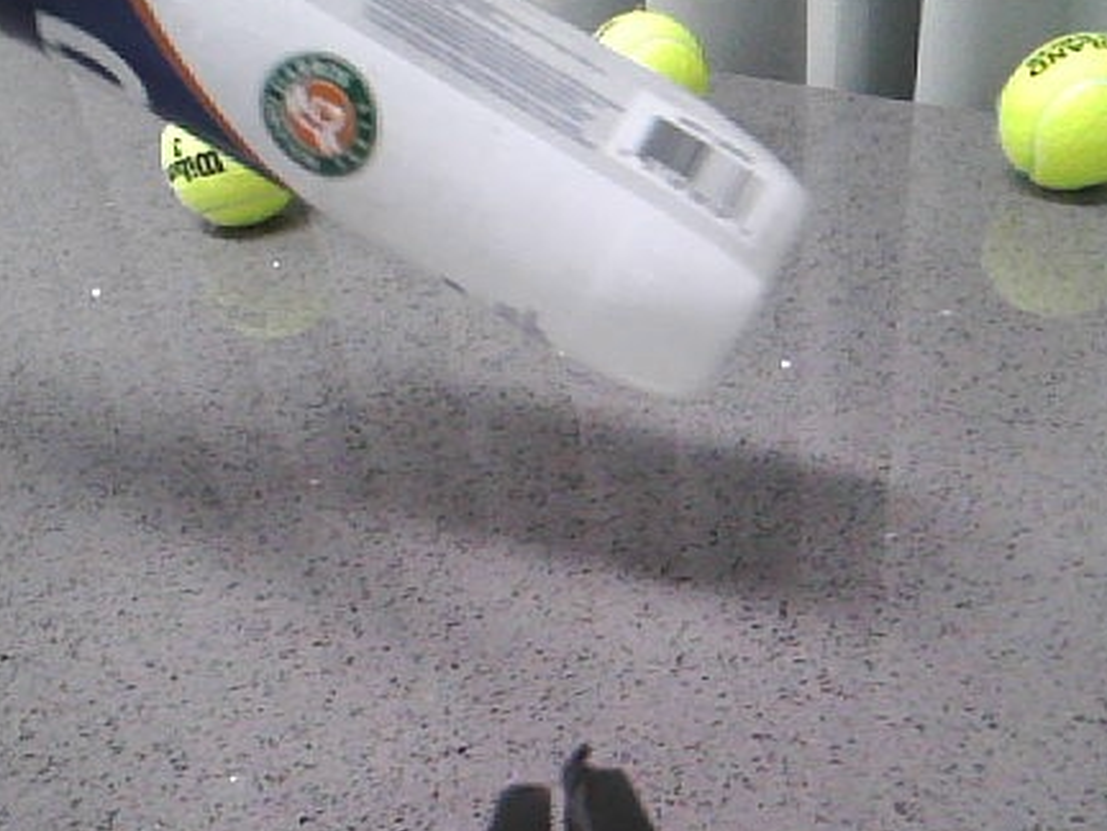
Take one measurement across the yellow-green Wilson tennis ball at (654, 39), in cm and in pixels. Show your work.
Physical size ~ 5.2 cm
Endpoints: (613, 18), (710, 69)
Apparent size = sqrt((710 - 613)**2 + (69 - 18)**2) = 110 px
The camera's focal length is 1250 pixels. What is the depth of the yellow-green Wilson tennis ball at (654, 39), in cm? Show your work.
Depth = focal length * physical size / apparent size = 1250 * 5.2 / 110 = 59.1 cm
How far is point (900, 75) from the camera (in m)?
0.670
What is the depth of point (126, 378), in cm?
51.7
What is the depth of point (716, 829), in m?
0.305
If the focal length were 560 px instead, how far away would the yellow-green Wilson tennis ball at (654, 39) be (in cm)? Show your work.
Depth = focal length * physical size / apparent size = 560 * 5.2 / 110 = 26.5 cm
